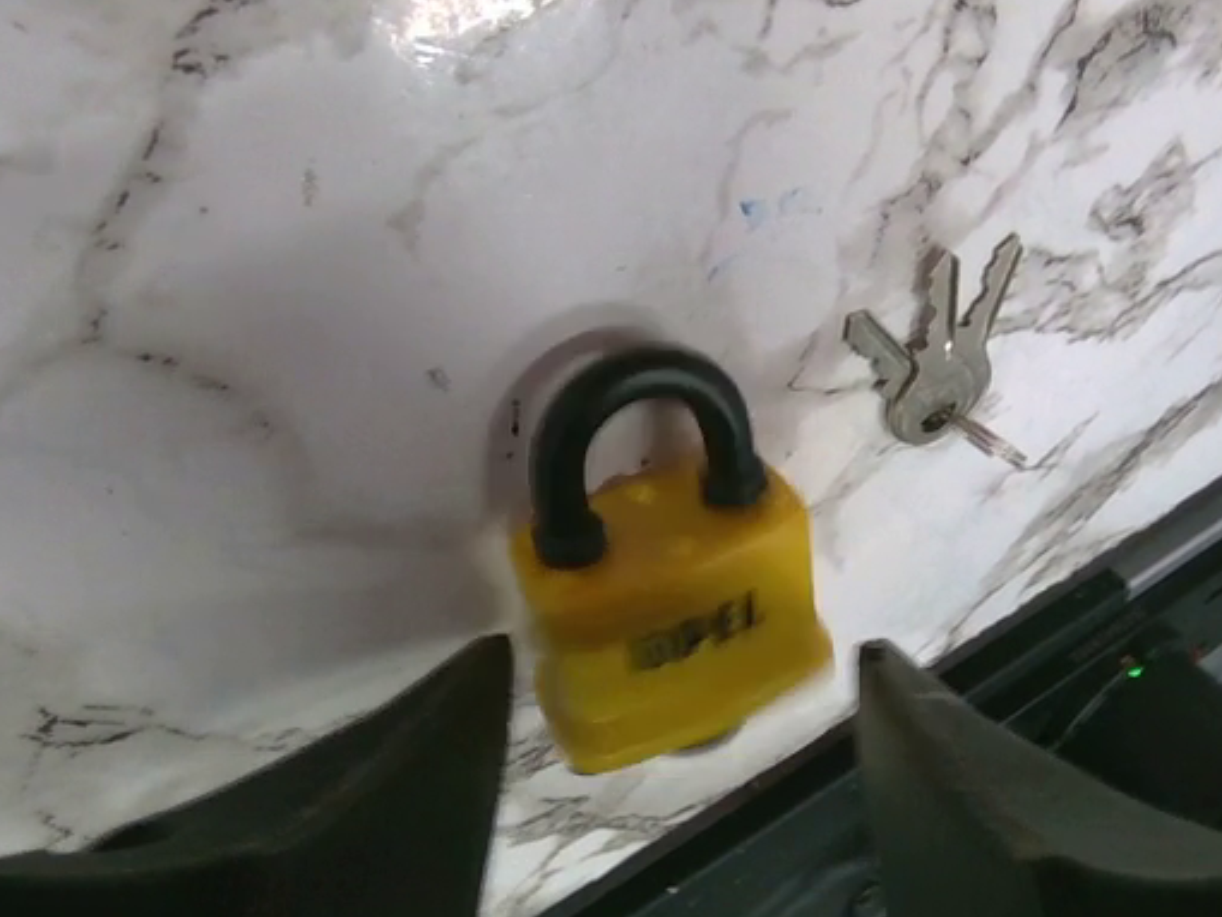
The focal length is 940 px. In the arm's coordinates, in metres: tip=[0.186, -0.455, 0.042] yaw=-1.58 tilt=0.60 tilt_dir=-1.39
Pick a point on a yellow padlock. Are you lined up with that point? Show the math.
Yellow padlock: pixel (666, 582)
Spot straight below the gripper: (684, 653)
Error right in the picture ≈ -0.002 m
Error up in the picture ≈ 0.016 m
Picture right, in the arm's axes = (cos(yaw), sin(yaw)) = (cos(-1.58), sin(-1.58)) = (-0.009, -1.000)
Picture up, in the arm's axes = (-sin(yaw), cos(yaw)) = (1.000, -0.009)
Move = error right · picture right + error up · picture up = -0.002 · (-0.009, -1.000) + 0.016 · (1.000, -0.009) = (0.016, 0.002) m
New position = tip + move = (0.186, -0.455) + (0.016, 0.002) = (0.202, -0.453) m
Distance to move = √(0.016² + 0.002²) = 0.016 m
Lined up (within 0.02 m)? 0.016 < 0.02, so yes
